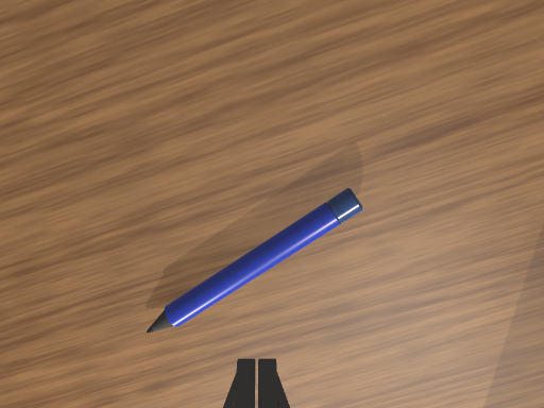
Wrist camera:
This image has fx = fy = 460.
is the camera less than 0.11 m away from the marker at (259, 259)
(Y/N)

N

How far away does pixel (473, 148) sit from the point where this was shot?

It's about 0.240 m away.

So how far is the marker at (259, 259) from pixel (3, 71)?

Just about 0.158 m.

